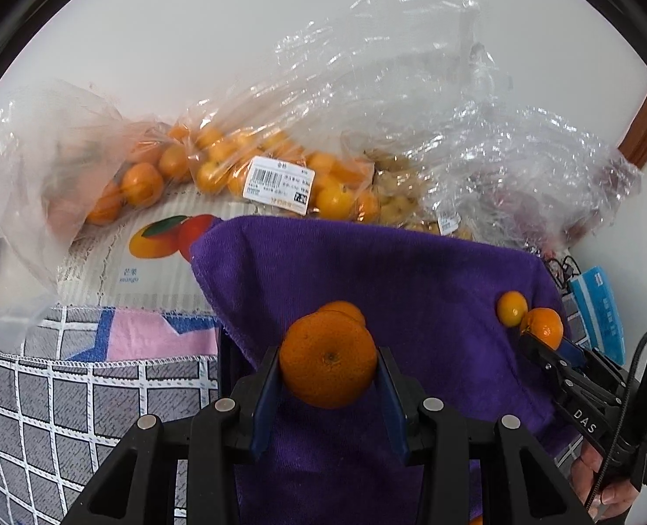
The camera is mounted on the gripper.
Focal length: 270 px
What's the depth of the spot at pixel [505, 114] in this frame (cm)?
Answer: 17.4
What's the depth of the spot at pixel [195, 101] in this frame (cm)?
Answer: 21.6
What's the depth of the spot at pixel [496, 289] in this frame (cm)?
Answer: 22.8
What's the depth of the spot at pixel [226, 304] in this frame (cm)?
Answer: 13.0
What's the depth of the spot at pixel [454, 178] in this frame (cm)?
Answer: 21.0
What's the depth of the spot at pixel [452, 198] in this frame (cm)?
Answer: 21.7
